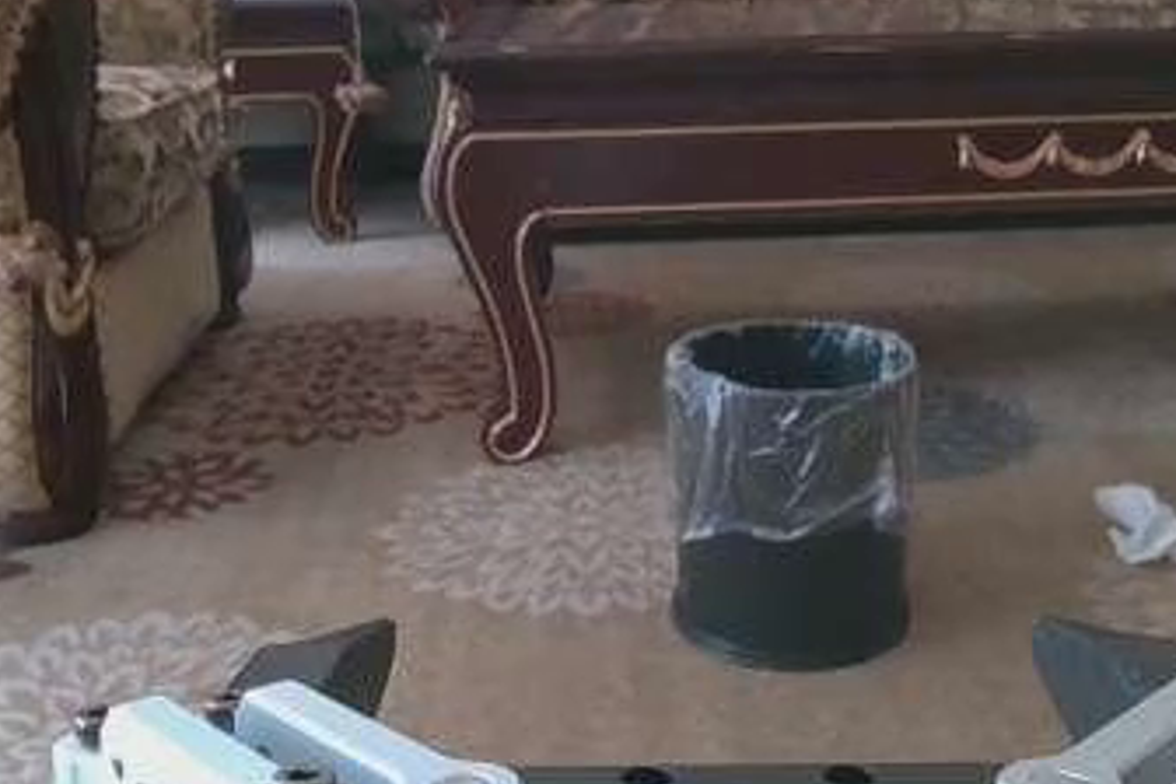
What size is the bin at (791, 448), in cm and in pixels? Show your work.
Actual span: about 33.5 cm
Edge pixels: (791, 323), (791, 666)
Span in the image = 666 - 323 = 343 px
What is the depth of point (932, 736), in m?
1.118
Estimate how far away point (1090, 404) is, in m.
1.865
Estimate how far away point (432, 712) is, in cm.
117.3
